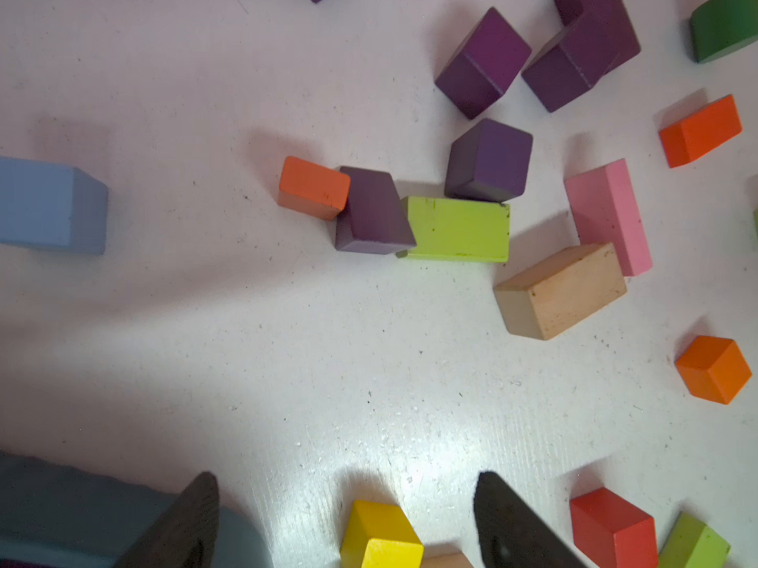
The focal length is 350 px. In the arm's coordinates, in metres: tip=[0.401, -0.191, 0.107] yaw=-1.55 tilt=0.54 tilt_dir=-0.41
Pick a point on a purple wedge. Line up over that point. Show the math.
Purple wedge: pixel (372, 210)
Spot straight below the gripper: (303, 400)
Gap right in the picture ≈ 0.028 m
Gap up in the picture ≈ 0.086 m
Picture right, in the arm's axes = (cos(yaw), sin(yaw)) = (cos(-1.55), sin(-1.55)) = (0.021, -1.000)
Picture up, in the arm's axes = (-sin(yaw), cos(yaw)) = (1.000, 0.021)
Move = gap right × picture right + gap up × picture up = 0.028 × (0.021, -1.000) + 0.086 × (1.000, 0.021) = (0.087, -0.026) m
Goal = tip + move = (0.401, -0.191) + (0.087, -0.026) = (0.488, -0.217) m
Distance to move = √(0.087² + (-0.026)²) = 0.091 m
Lined up already (within 0.02 m)? 0.091 ≥ 0.02, so no
